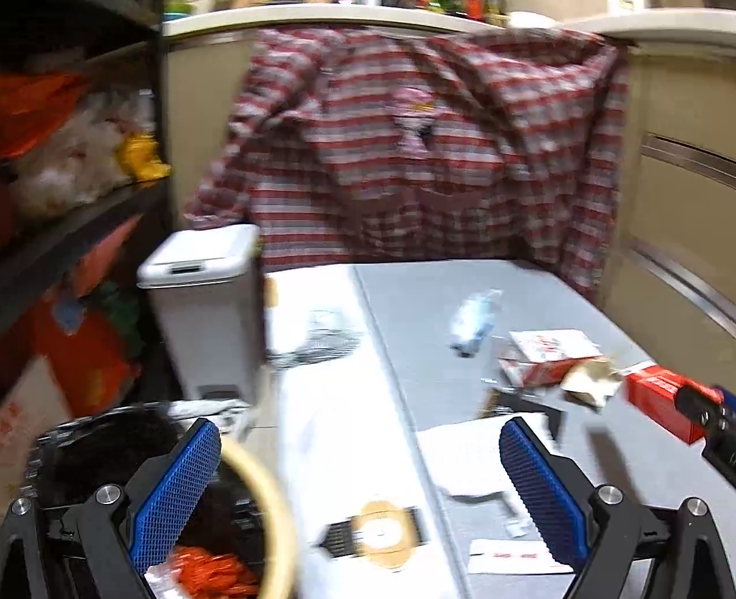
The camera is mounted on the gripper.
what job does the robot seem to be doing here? It looks like it's clearing litter off the table and into a bin.
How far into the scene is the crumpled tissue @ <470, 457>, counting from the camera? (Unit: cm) 27.8
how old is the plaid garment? Can't tell from a photo.
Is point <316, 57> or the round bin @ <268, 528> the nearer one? round bin @ <268, 528>
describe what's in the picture Two blue-padded grippers reach over a grey and white table scattered with small boxes and crumpled paper, with a black-lined bin at the left and a plaid garment draped at the back.
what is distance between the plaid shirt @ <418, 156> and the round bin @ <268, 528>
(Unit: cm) 67.4
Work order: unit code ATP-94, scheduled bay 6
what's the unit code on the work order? The unit code is ATP-94.
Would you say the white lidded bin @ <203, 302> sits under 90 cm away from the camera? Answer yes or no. Yes.
